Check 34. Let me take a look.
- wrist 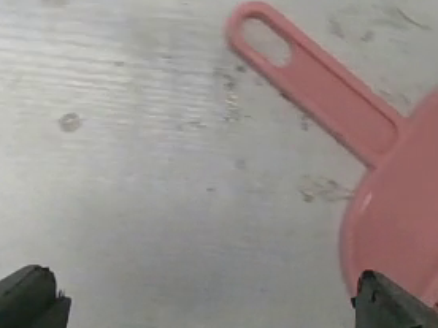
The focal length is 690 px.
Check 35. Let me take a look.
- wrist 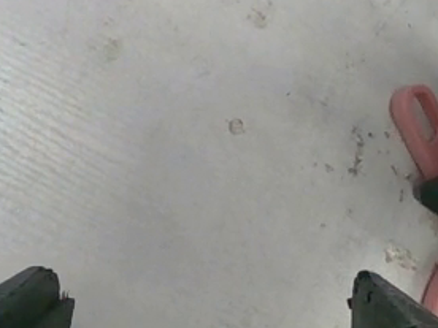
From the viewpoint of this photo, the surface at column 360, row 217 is 30.6 centimetres away.
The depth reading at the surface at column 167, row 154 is 26.8 centimetres.
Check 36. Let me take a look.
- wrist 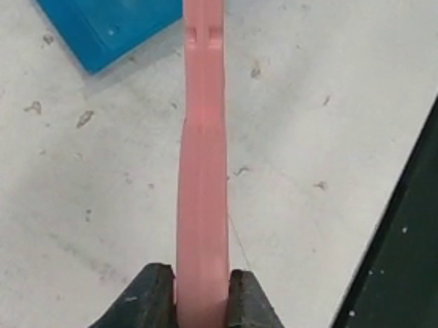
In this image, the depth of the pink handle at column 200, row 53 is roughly 14.5 centimetres.
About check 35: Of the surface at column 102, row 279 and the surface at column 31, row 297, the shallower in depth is the surface at column 31, row 297.
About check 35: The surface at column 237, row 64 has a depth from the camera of 28.4 centimetres.
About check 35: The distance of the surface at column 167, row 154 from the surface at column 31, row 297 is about 15.3 centimetres.
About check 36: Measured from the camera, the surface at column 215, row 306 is 12.4 centimetres away.
